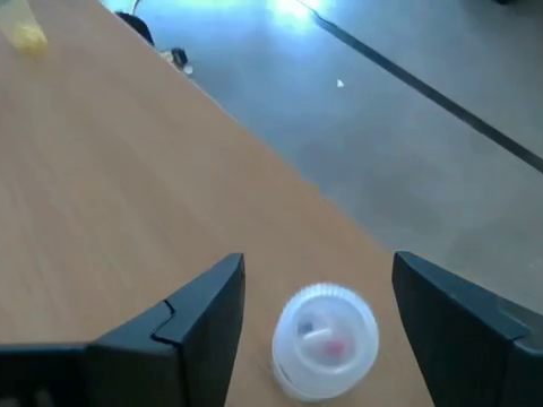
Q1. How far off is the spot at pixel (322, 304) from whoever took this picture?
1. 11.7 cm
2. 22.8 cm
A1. 1

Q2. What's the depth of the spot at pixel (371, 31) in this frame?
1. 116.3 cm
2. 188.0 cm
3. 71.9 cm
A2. 2

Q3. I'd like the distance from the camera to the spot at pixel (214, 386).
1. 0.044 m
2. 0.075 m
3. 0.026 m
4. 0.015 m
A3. 2

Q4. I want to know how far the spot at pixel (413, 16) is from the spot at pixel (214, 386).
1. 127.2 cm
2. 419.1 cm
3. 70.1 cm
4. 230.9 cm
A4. 4

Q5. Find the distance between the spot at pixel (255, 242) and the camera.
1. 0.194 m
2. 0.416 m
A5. 1

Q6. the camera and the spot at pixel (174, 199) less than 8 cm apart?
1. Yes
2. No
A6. 2

